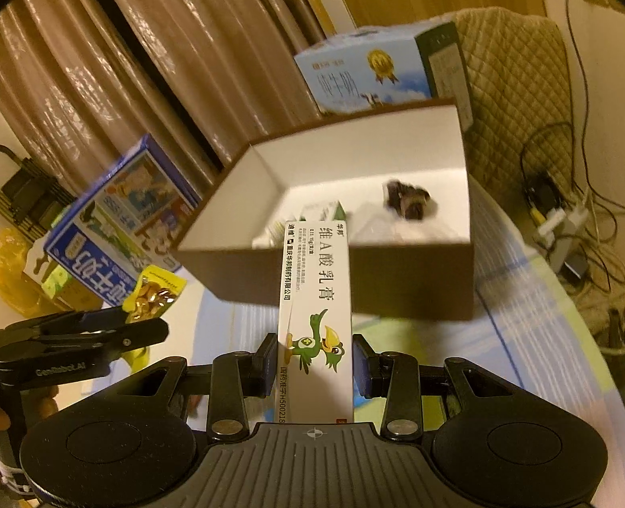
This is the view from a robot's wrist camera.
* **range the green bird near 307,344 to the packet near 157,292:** 0.16 m
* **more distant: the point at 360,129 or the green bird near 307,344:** the point at 360,129
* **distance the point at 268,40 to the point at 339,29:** 0.62 m
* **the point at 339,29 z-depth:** 0.67 m
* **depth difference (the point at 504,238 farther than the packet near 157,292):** 0.07 m
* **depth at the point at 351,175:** 0.48 m
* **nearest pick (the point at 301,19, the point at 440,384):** the point at 440,384
